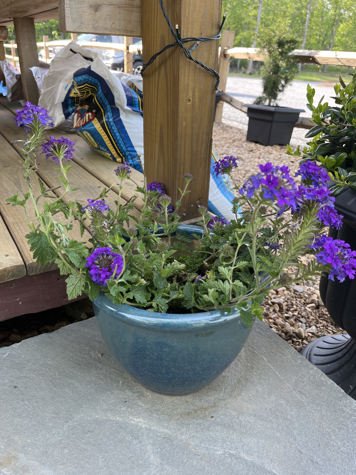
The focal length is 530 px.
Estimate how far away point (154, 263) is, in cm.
96.3
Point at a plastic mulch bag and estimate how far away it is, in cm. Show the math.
Pixel: (109, 113)
Edges: (51, 64), (233, 215)
Size in the image = sqrt((233 - 51)**2 + (215 - 64)**2) = 236 px
Actual size ~ 71.8 cm
Distance from the camera = focal length * actual size / size in the image = 530 * 71.8 / 236 = 161.2 cm
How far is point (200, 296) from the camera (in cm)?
95.7
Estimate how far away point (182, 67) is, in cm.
106.9
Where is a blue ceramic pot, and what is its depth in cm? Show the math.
Pixel: (171, 343)
Edges: (101, 333), (238, 353)
Size in the image = sqrt((238 - 101)**2 + (353 - 333)**2) = 138 px
Actual size ~ 24.3 cm
Distance from the camera = focal length * actual size / size in the image = 530 * 24.3 / 138 = 93.3 cm
